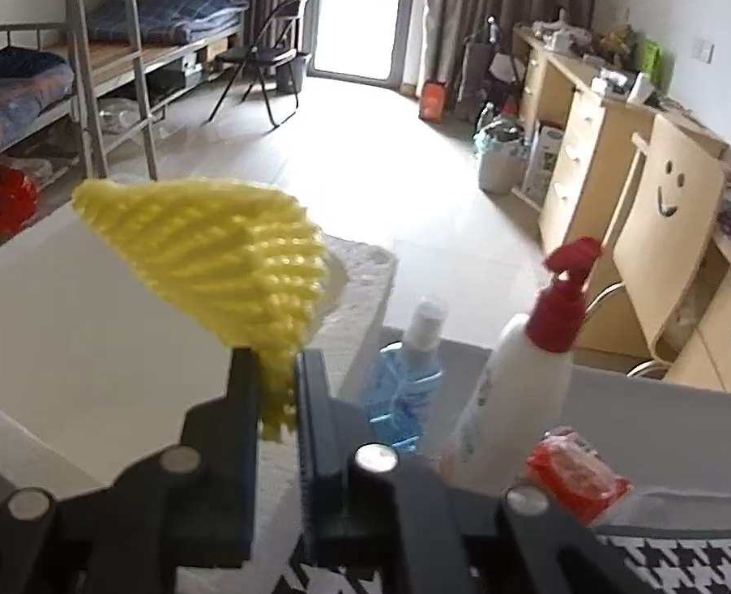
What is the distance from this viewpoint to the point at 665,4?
5.998 ft

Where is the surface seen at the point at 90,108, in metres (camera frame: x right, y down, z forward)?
(-0.954, -0.652, 1.459)

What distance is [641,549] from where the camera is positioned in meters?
0.293

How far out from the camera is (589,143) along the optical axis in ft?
5.170

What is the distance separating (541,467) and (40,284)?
0.334m

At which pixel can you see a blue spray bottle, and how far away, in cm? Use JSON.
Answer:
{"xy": [403, 389], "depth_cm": 29.1}

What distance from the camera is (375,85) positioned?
3.615 m

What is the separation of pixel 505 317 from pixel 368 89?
2.459 m

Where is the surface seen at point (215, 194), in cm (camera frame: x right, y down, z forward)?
(-3.6, -2.5, 11.5)

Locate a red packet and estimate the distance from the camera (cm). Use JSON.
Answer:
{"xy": [574, 469], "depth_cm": 32.1}

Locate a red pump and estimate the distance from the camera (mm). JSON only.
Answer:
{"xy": [515, 389], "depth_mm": 236}

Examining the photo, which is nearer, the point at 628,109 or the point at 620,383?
the point at 620,383

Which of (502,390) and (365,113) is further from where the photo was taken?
(365,113)

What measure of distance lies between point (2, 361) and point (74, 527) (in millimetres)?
163

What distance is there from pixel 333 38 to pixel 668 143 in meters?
3.098

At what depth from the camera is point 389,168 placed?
2507 millimetres

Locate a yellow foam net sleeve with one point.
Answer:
(217, 258)

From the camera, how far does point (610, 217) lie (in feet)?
5.468

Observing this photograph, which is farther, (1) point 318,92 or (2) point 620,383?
(1) point 318,92

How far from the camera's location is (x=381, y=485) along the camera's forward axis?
0.077 metres

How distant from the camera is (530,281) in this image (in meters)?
1.914

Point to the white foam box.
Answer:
(64, 331)
